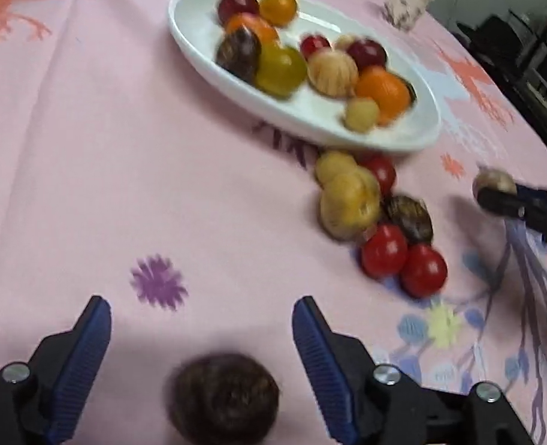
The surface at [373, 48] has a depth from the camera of 29cm.
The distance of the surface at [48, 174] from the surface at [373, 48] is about 27cm.
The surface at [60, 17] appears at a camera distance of 24cm.
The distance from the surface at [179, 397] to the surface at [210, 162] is 13cm.
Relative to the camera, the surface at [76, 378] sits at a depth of 8cm.
